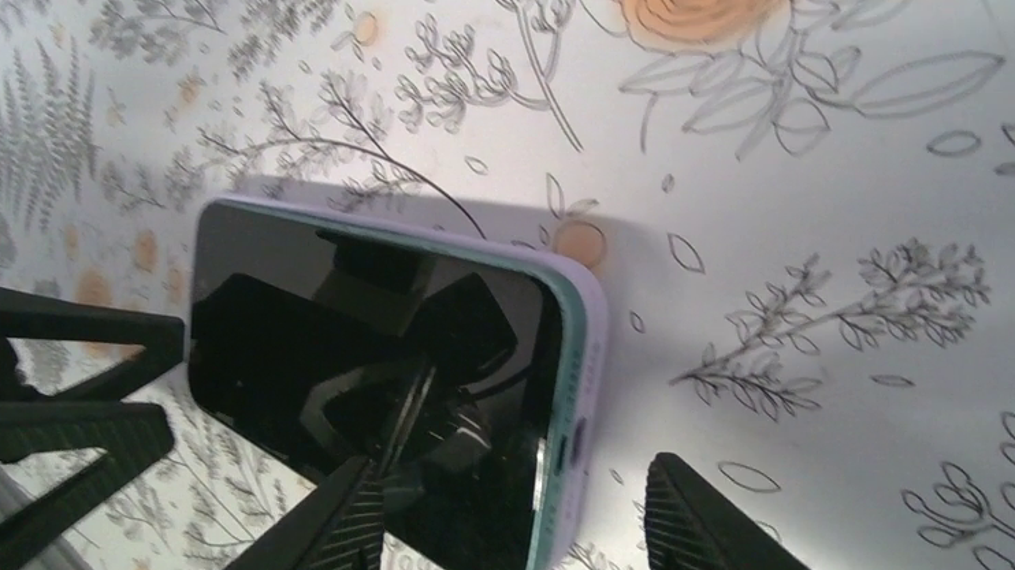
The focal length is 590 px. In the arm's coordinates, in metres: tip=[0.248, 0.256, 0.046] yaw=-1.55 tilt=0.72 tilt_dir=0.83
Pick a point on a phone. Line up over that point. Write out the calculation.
Phone: at (397, 343)
Spot straight below the gripper: (590, 456)
Error right in the picture ≈ -0.046 m
Error up in the picture ≈ 0.022 m
Picture right, in the arm's axes = (cos(yaw), sin(yaw)) = (cos(-1.55), sin(-1.55)) = (0.021, -1.000)
Picture up, in the arm's axes = (-sin(yaw), cos(yaw)) = (1.000, 0.021)
Move = error right × picture right + error up × picture up = -0.046 × (0.021, -1.000) + 0.022 × (1.000, 0.021) = (0.021, 0.046) m
Goal = tip + move = (0.248, 0.256) + (0.021, 0.046) = (0.269, 0.302) m
Length of the move = √(0.021² + 0.046²) = 0.051 m
Already lined up (within 0.02 m)? 0.051 ≥ 0.02, so no
